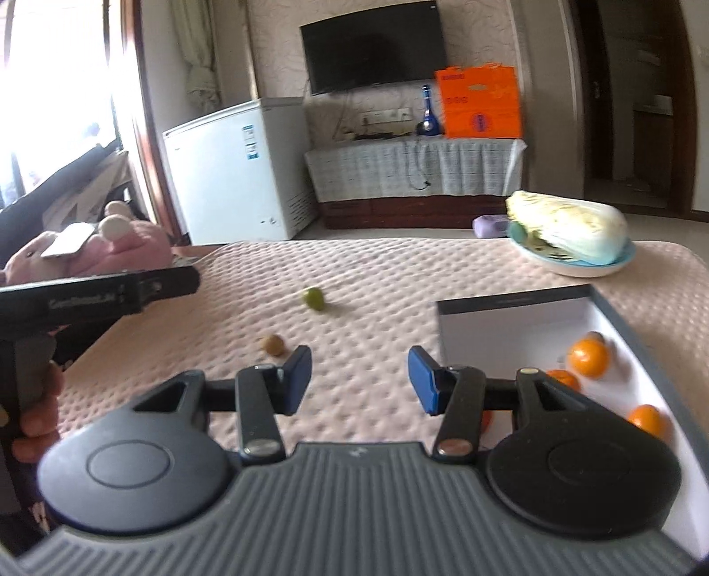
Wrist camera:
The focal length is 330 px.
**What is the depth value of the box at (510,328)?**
1.0 feet

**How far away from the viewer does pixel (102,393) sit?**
0.9 feet

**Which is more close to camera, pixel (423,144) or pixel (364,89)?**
pixel (423,144)

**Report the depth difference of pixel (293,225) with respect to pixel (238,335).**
5.2 feet

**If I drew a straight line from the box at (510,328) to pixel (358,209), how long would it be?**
5.5 feet

